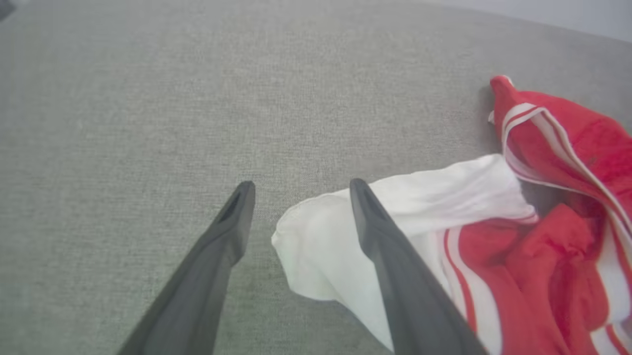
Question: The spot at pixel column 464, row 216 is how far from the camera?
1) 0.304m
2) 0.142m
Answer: 2) 0.142m

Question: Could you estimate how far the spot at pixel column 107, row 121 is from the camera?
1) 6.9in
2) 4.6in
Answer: 1) 6.9in

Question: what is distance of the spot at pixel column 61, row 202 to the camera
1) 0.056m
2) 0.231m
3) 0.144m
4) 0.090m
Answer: 3) 0.144m

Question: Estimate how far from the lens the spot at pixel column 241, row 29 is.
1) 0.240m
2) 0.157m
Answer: 1) 0.240m

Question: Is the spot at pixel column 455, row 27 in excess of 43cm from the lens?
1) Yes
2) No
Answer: 2) No

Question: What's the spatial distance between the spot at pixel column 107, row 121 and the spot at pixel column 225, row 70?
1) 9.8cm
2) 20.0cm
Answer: 1) 9.8cm

